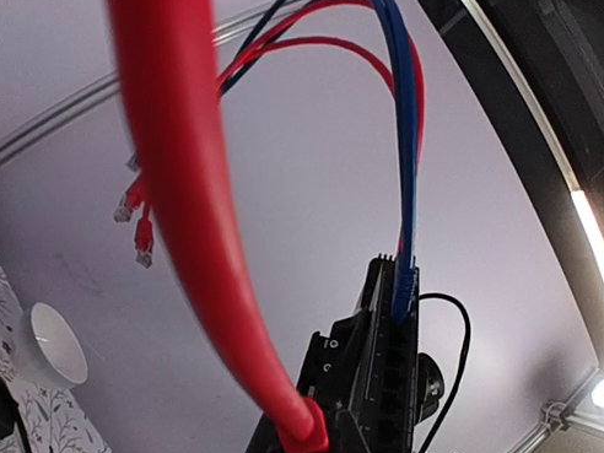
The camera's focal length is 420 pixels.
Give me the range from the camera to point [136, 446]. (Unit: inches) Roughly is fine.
24 in
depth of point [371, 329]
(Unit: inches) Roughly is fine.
9 in
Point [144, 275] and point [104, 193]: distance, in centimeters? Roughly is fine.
15 cm
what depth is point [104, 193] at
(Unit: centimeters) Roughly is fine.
63 cm
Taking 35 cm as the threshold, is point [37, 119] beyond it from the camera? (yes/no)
yes
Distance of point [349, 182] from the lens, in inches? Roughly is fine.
29 in
